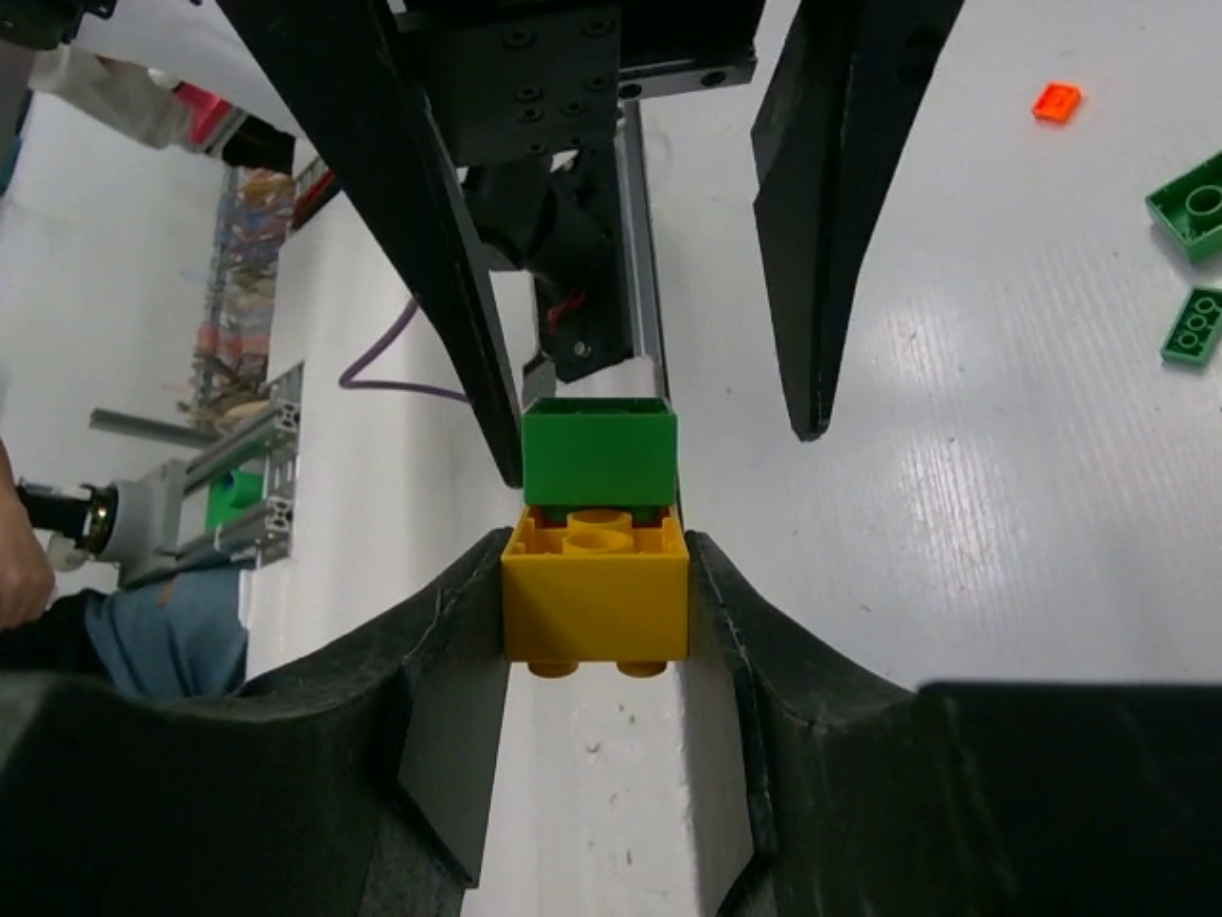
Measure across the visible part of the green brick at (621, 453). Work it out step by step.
Actual span ≈ 3.1 cm
Edges: (524, 453), (676, 453)
Span in the image = 676 - 524 = 152 px
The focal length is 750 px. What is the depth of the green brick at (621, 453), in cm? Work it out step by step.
Depth = focal length × actual span / span in the image = 750 × 3.1 / 152 = 15.3 cm
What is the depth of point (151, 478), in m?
1.003
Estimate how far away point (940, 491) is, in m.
0.380
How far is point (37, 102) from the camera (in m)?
2.094
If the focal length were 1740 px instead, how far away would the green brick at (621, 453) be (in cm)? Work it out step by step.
Depth = focal length × actual span / span in the image = 1740 × 3.1 / 152 = 35.5 cm
